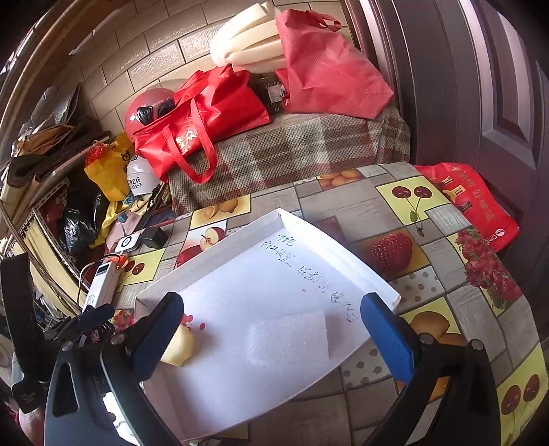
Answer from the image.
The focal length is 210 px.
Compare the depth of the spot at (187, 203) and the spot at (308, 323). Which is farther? the spot at (187, 203)
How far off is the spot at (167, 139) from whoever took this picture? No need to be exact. 51 centimeters
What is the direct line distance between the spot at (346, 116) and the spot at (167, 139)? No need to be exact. 49 centimeters
